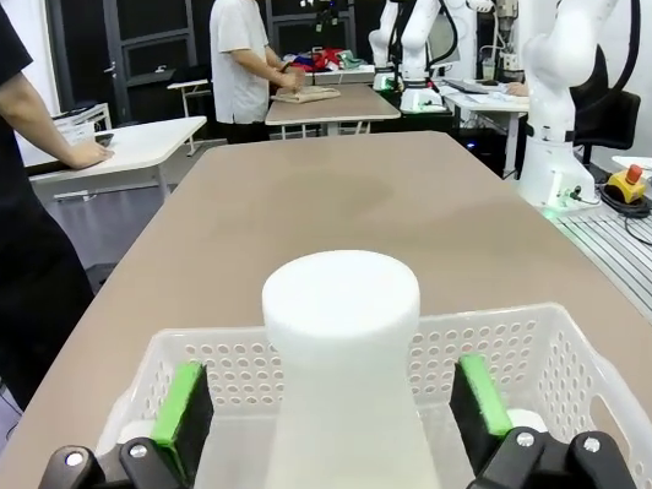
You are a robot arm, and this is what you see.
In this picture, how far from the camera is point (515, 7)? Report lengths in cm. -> It's roughly 433.1cm from the lens.
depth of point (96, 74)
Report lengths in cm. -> 445.8cm.
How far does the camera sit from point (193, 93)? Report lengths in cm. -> 435.1cm, roughly.
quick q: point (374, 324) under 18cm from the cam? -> yep
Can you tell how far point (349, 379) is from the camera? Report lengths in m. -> Depth: 0.120m.
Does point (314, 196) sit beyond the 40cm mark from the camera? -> yep
